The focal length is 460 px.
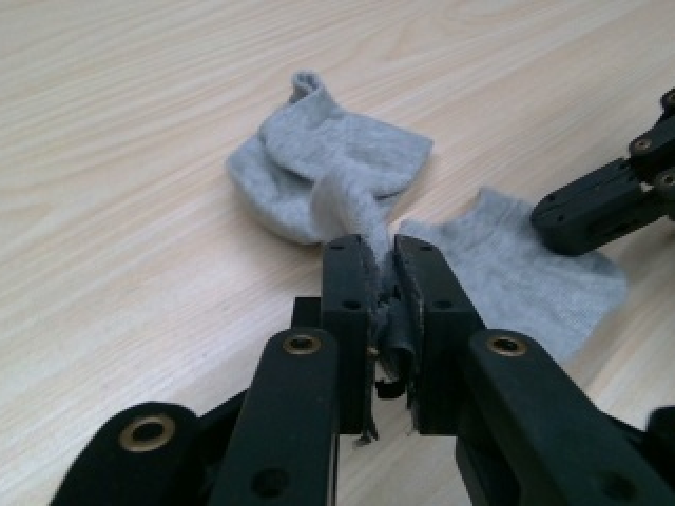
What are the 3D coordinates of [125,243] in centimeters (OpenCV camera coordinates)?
(-8.6, -0.4, 18.5)

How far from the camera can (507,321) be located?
17.1 cm

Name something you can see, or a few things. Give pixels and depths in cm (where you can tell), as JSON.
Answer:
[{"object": "flat sock", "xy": [513, 281], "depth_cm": 18.3}, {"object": "bunched sock", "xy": [330, 171]}]

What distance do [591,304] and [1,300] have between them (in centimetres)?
22.2

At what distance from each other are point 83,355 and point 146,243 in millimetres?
50

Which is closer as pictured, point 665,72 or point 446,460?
point 446,460

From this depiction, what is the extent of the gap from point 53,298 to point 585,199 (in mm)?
205

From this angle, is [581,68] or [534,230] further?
[581,68]

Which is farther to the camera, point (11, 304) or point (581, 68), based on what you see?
point (581, 68)

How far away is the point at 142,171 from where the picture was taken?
21.0 cm

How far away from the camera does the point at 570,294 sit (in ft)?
0.588

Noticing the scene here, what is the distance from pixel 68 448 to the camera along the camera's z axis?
13.9cm

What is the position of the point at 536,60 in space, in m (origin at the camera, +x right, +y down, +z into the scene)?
(0.129, -0.125, 0.294)

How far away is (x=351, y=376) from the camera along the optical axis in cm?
7.5

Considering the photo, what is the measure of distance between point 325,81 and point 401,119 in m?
0.052

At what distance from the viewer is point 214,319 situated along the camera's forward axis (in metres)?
0.168

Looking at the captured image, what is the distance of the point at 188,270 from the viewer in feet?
0.590

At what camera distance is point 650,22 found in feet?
1.113
